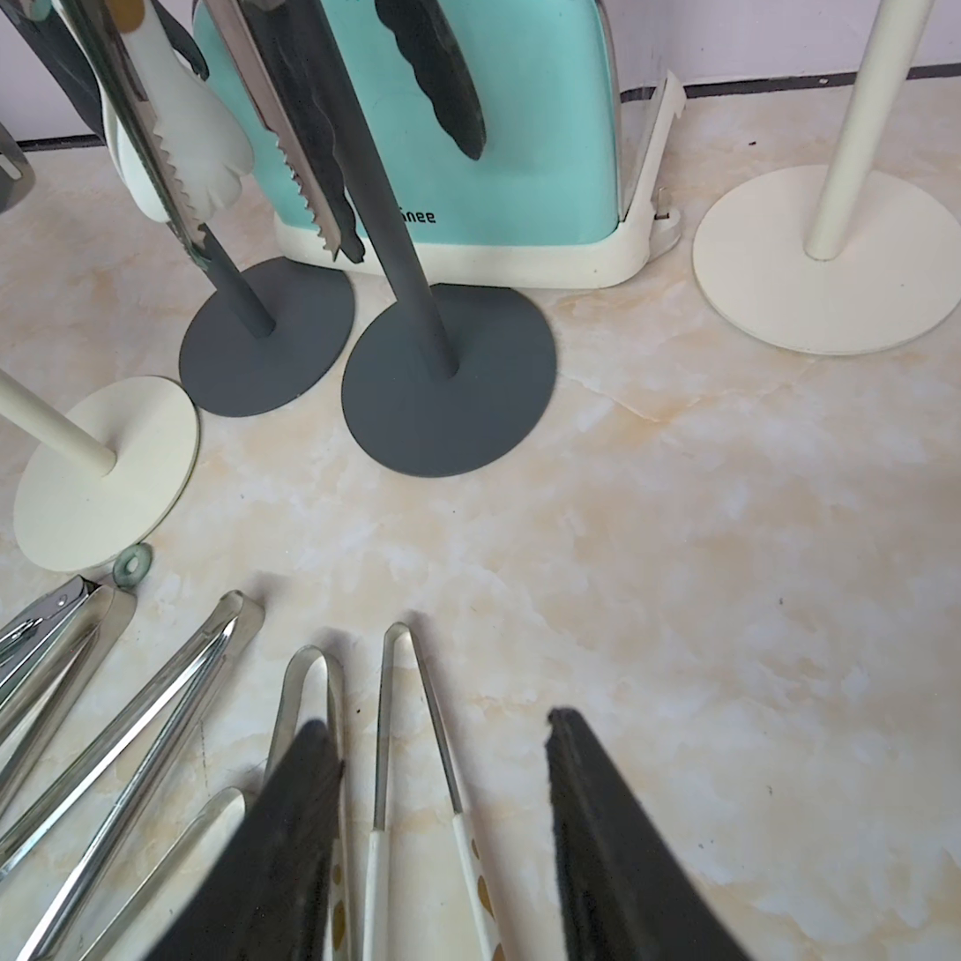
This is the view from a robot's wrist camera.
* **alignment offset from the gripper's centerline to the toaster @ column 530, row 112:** 0.04m to the right and 0.08m up.
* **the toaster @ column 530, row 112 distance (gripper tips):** 0.27m.
